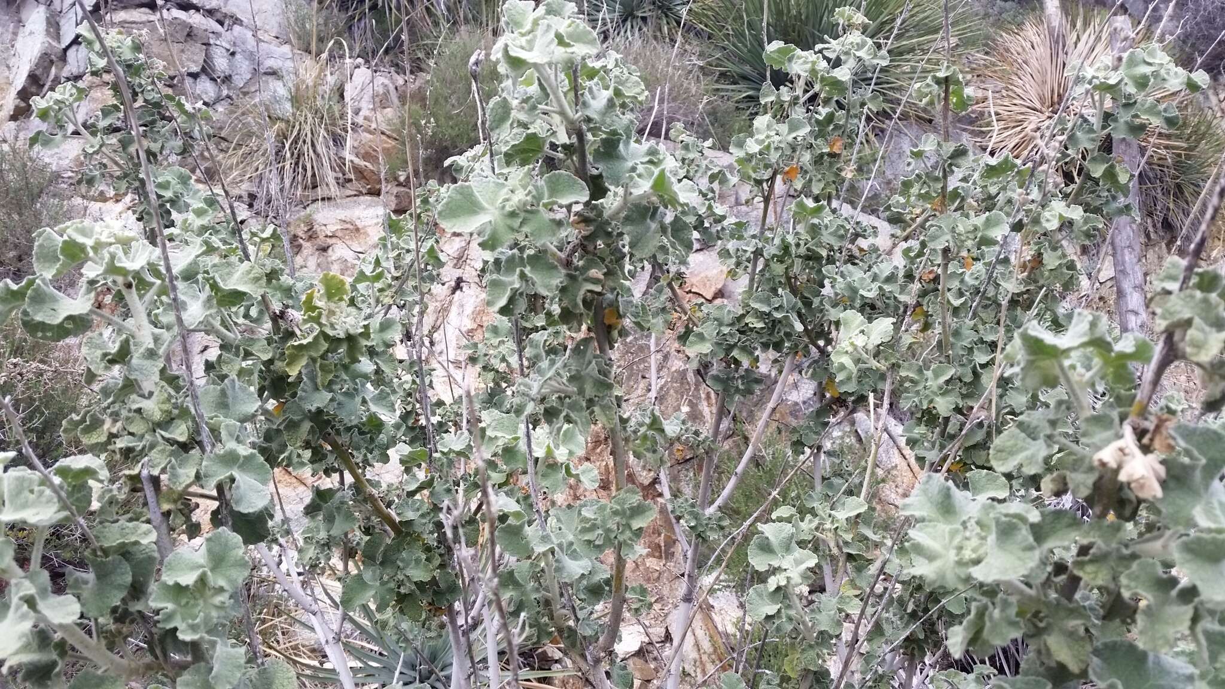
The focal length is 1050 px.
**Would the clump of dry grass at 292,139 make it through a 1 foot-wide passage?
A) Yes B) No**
B

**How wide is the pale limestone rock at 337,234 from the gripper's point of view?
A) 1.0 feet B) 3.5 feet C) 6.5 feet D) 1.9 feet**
A

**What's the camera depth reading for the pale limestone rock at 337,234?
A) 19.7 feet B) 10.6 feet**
B

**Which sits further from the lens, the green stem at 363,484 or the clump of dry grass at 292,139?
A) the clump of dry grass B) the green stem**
A

